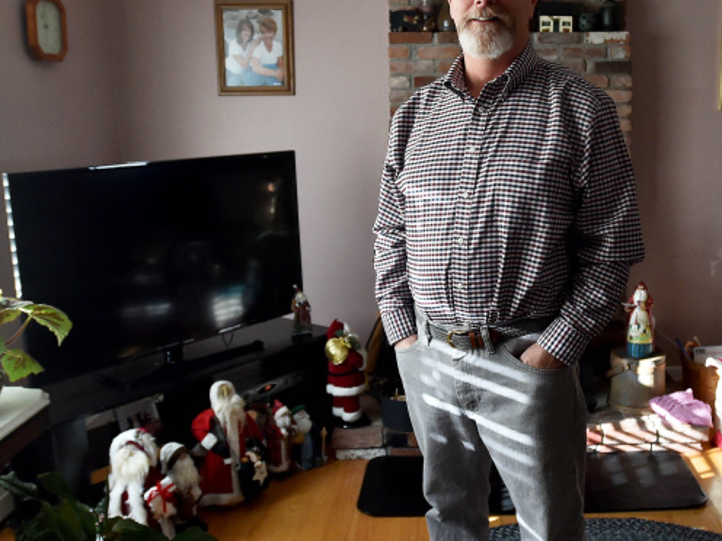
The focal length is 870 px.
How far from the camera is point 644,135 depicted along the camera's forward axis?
3.80m

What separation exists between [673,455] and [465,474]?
5.37 ft

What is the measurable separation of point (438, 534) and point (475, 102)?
92cm

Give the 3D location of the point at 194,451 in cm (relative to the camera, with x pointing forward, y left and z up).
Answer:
(292, 54, -60)

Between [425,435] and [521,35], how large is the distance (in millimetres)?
827

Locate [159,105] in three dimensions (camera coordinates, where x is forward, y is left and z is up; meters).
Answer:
(3.99, 0.87, 0.72)

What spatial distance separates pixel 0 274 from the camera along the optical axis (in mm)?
3028

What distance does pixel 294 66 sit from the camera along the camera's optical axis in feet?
12.8

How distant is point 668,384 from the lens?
3653 millimetres

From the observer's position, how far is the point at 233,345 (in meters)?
3.46

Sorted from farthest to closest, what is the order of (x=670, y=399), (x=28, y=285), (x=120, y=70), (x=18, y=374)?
(x=120, y=70)
(x=670, y=399)
(x=28, y=285)
(x=18, y=374)

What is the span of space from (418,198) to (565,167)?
304mm

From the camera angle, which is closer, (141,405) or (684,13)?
(141,405)

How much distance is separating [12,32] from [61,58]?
0.98 ft

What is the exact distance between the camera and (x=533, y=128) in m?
1.59

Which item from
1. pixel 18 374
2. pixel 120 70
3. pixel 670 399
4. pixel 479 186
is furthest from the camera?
pixel 120 70

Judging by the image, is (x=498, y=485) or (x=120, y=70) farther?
(x=120, y=70)

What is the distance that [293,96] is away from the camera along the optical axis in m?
3.92

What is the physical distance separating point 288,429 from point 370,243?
1130 mm

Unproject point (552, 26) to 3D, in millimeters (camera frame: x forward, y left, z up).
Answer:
(3588, -804, 1020)

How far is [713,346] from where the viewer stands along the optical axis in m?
3.69

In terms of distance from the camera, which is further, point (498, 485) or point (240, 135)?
point (240, 135)

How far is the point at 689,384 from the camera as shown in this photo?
355 centimetres
